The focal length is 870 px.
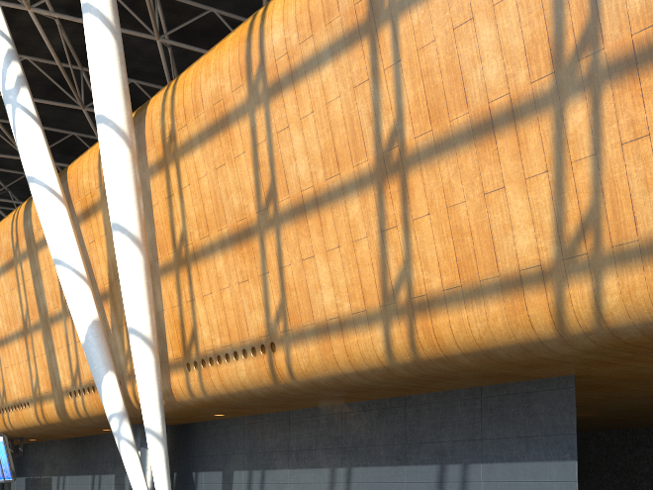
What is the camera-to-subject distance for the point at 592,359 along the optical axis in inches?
364

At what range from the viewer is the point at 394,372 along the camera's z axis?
10.8m

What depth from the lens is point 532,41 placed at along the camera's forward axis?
8.58 metres

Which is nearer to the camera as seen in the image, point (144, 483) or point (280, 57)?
point (280, 57)

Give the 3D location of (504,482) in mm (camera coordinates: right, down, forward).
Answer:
(2317, 3080, 10992)

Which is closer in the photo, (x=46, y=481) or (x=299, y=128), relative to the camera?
(x=299, y=128)

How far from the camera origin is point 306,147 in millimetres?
11614

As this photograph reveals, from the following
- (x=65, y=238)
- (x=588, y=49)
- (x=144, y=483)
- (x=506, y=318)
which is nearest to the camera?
(x=588, y=49)

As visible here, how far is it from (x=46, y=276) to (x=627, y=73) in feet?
48.8

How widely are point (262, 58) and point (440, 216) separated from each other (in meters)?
3.89

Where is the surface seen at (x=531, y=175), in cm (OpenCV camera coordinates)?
(202, -68, 866)

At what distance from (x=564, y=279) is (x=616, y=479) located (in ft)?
50.1

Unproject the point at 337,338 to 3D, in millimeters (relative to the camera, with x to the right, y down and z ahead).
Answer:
(145, 1207, 11380)

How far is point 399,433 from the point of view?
42.4ft

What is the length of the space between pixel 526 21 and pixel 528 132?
39.9 inches

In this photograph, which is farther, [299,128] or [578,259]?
[299,128]

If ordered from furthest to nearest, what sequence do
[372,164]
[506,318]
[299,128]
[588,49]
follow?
[299,128] → [372,164] → [506,318] → [588,49]

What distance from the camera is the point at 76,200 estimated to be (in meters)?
17.8

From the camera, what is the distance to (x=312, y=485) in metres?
14.5

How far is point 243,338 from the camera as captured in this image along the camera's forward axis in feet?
43.5

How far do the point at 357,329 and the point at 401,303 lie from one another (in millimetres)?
932

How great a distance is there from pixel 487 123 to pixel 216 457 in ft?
35.2

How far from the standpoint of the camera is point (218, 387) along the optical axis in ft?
46.4
